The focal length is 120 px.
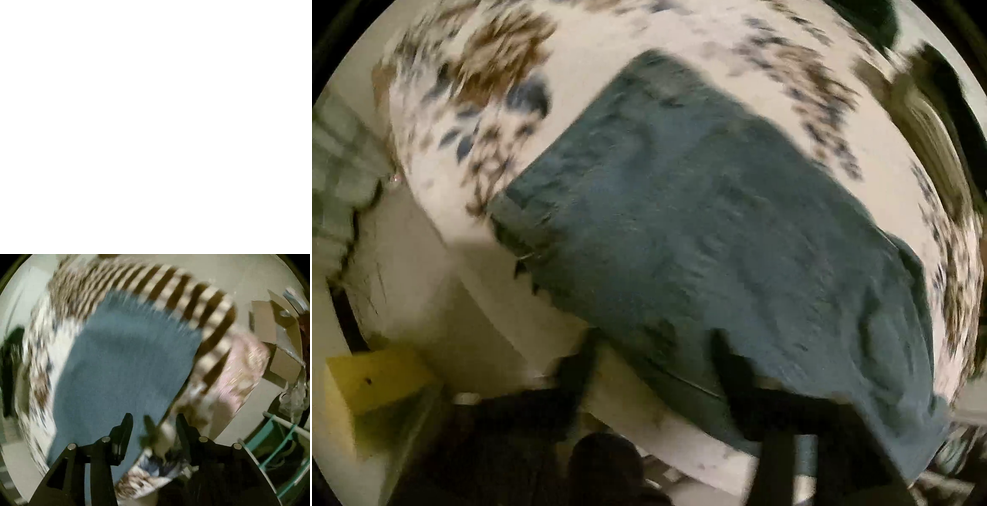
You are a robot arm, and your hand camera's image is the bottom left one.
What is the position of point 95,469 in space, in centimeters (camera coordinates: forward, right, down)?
(5.0, -3.4, 4.9)

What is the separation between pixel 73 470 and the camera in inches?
1.82

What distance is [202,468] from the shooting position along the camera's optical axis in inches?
2.06

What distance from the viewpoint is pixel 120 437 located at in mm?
86

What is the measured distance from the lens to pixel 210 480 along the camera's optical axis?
43 millimetres

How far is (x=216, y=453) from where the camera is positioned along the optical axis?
0.064m

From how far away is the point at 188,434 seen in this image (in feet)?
0.288

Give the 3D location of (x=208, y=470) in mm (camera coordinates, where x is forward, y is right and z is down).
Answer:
(50, 31, 48)

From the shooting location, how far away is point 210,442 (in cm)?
7.4

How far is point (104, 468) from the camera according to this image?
5.2cm

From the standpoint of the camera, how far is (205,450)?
67mm
